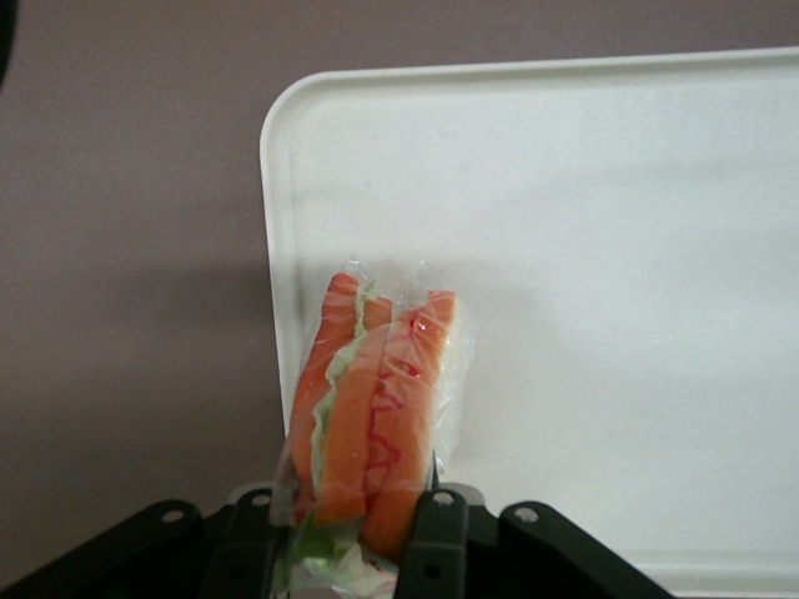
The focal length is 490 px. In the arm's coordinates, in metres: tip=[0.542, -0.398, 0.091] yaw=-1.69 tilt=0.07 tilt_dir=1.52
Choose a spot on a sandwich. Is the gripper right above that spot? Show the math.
Sandwich: at (373, 406)
Where the gripper would land: (366, 460)
Gap right in the image ≈ 0.007 m
Gap up in the image ≈ 0.029 m
Image right, in the arm's axes = (cos(yaw), sin(yaw)) = (cos(-1.69), sin(-1.69)) = (-0.119, -0.993)
Image up, in the arm's axes = (-sin(yaw), cos(yaw)) = (0.993, -0.119)
Move = gap right * image right + gap up * image up = 0.007 * (-0.119, -0.993) + 0.029 * (0.993, -0.119) = (0.028, -0.010) m
Target = tip + move = (0.542, -0.398) + (0.028, -0.010) = (0.570, -0.408) m
Length of the move = sqrt(0.028^2 + (-0.010)^2) = 0.030 m
Lined up (within 0.02 m)? 0.030 >= 0.02, so no
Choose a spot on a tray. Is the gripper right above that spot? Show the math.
Tray: at (598, 250)
Where the gripper would land: (366, 460)
Gap right in the image ≈ 0.102 m
Gap up in the image ≈ 0.065 m
Image right, in the arm's axes = (cos(yaw), sin(yaw)) = (cos(-1.69), sin(-1.69)) = (-0.119, -0.993)
Image up, in the arm's axes = (-sin(yaw), cos(yaw)) = (0.993, -0.119)
Move = gap right * image right + gap up * image up = 0.102 * (-0.119, -0.993) + 0.065 * (0.993, -0.119) = (0.052, -0.109) m
Target = tip + move = (0.542, -0.398) + (0.052, -0.109) = (0.594, -0.507) m
Length of the move = sqrt(0.052^2 + (-0.109)^2) = 0.121 m
Lined up (within 0.02 m)? 0.121 >= 0.02, so no
